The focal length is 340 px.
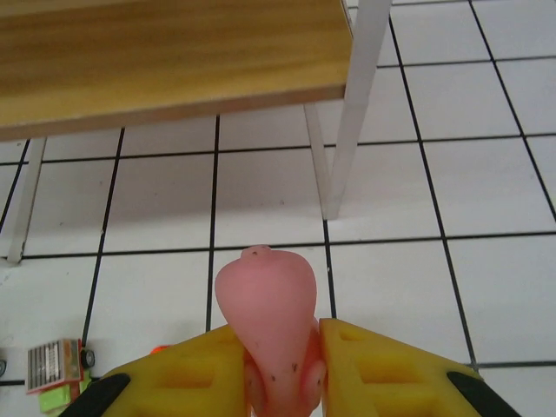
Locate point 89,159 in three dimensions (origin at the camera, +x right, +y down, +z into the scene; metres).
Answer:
(-0.189, -0.053, 0.342)

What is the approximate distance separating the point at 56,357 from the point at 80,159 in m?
0.19

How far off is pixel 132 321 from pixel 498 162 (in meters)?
0.35

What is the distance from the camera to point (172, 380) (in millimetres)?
70

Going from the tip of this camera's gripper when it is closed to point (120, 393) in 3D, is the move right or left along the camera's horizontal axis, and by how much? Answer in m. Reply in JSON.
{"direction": "left", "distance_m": 0.029}

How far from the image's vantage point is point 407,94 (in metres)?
0.36

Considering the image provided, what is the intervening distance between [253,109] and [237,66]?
0.02 metres

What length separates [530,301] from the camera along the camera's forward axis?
268 mm

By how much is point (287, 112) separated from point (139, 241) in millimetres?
192

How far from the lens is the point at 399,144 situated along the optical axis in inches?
13.10

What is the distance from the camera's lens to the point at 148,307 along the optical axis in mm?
280

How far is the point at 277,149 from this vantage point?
13.25 inches

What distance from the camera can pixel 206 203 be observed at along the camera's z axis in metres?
0.32

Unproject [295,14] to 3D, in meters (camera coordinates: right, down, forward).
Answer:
(0.009, -0.103, 0.177)

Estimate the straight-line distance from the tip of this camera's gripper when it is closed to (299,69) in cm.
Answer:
12.4

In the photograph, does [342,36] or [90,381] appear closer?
[342,36]

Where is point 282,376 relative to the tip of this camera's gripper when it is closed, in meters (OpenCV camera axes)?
(-0.001, 0.002, -0.018)

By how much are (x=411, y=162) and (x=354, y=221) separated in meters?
0.08

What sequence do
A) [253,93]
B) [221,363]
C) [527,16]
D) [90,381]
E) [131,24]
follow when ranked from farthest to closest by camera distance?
[527,16]
[90,381]
[131,24]
[253,93]
[221,363]

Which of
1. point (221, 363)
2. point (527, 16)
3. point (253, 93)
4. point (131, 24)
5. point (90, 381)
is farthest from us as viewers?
point (527, 16)

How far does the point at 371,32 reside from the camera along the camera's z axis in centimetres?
13.6

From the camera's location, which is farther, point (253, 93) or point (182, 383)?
point (253, 93)

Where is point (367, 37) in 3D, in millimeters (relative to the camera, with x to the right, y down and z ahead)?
(37, -71, 138)

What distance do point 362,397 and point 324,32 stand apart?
0.547 feet

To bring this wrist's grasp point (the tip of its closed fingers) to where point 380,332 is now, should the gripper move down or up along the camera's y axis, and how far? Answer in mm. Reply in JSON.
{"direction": "down", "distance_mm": 58}

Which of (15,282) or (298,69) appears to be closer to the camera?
(298,69)

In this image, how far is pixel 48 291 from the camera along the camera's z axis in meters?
0.29
